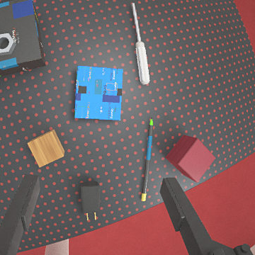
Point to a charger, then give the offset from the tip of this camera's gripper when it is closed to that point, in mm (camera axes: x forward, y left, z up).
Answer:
(90,197), offset (195, 40, -74)

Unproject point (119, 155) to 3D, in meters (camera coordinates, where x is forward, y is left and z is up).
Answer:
(0.351, 0.013, -0.044)

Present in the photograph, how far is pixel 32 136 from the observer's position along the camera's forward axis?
315 millimetres

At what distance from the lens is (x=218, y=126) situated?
15.51 inches

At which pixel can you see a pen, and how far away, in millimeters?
(147, 160), 356 millimeters

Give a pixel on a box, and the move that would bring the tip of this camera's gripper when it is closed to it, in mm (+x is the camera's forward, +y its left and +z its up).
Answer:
[98,93], offset (182, 25, 83)

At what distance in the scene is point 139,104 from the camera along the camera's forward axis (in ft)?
1.157

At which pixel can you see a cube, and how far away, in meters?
[46,148], 0.286 meters

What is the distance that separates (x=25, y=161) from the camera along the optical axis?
31.5 centimetres

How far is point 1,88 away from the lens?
0.974 ft

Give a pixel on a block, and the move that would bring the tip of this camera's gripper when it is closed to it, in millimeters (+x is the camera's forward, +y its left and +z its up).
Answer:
(190,157), offset (200, -112, -11)

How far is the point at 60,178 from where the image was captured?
1.084 ft

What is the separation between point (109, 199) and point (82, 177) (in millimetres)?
60

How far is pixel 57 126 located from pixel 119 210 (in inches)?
6.88

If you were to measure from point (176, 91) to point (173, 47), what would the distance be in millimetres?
78

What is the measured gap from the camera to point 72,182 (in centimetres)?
33.5

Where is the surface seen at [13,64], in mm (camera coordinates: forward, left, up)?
(253, 146, 83)

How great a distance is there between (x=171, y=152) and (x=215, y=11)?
0.292 metres

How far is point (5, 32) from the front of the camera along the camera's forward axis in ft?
0.805
